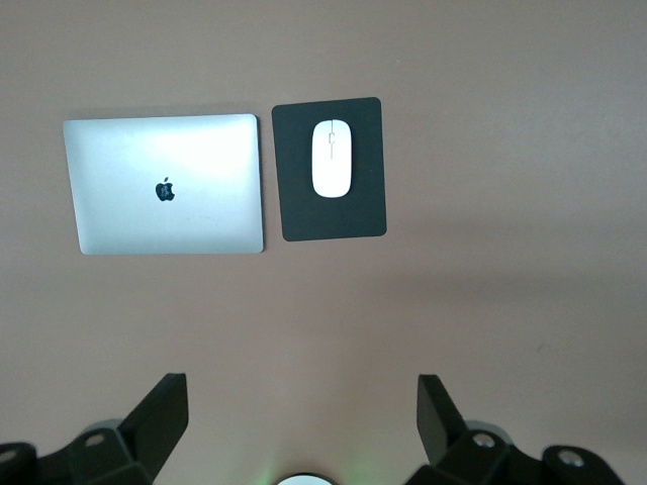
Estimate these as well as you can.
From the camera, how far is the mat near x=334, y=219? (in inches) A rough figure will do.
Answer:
~24 inches
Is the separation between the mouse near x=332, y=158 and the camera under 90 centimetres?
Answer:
yes
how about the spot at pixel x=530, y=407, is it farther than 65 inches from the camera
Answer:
no
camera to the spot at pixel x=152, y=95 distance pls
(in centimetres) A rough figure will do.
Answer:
~59 centimetres
